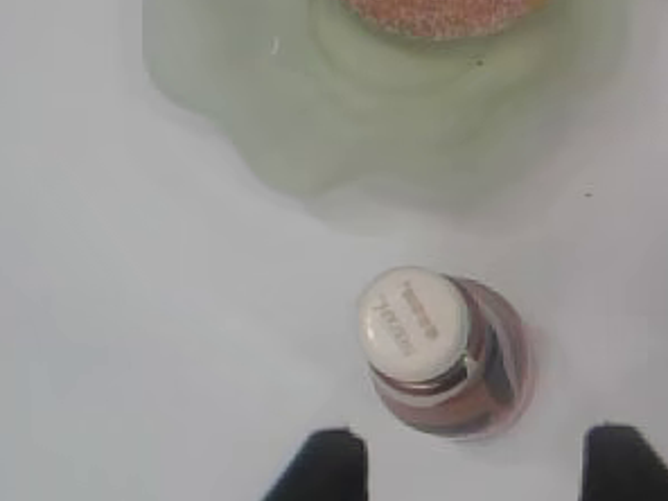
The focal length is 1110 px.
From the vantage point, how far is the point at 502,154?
0.46 metres

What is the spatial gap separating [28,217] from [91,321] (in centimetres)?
5.9

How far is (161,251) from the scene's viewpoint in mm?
511

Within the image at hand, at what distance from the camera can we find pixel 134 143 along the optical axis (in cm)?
52.4

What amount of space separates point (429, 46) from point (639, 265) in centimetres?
13.6

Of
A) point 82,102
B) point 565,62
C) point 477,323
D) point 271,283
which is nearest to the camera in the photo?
point 477,323

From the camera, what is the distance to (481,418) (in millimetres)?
381

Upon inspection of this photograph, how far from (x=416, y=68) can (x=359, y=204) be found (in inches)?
2.63

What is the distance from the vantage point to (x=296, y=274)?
494mm

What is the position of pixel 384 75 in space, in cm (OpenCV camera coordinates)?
(2.3, -7.9, 50.2)

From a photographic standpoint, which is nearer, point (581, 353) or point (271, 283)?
point (581, 353)

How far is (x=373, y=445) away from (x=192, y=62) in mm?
179

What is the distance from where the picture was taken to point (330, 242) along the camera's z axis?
1.620 ft

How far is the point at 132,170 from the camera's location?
1.711 ft

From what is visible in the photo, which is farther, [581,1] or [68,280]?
[68,280]

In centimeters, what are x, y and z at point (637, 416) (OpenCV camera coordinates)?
(12.5, 6.8, 45.0)

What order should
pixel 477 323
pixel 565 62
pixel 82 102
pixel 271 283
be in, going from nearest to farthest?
pixel 477 323, pixel 565 62, pixel 271 283, pixel 82 102

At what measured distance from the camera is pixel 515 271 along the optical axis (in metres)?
0.47

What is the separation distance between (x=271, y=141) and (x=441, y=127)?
0.244 feet

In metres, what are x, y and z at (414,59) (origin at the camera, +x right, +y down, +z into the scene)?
(0.036, -0.086, 0.499)

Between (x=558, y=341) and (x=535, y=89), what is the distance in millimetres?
108

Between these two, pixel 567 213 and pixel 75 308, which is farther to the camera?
pixel 75 308

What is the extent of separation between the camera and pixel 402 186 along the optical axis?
492 millimetres
